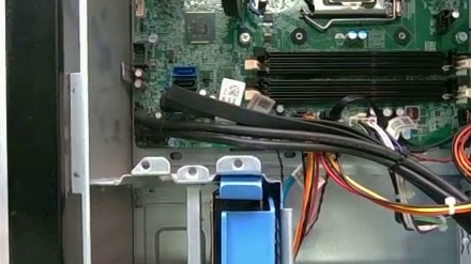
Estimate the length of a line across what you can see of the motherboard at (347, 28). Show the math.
Actual span: about 24.5 cm
Edge pixels: (133, 28), (469, 28)
Apparent span = 469 - 133 = 336 px
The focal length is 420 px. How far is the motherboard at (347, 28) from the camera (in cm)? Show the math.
Distance from the camera = focal length * actual span / apparent span = 420 * 24.5 / 336 = 30.6 cm
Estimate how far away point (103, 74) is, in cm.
24.4
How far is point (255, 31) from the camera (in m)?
0.31
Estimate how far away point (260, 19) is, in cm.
30.6
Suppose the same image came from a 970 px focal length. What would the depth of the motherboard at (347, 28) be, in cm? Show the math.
Distance from the camera = focal length * actual span / apparent span = 970 * 24.5 / 336 = 70.7 cm
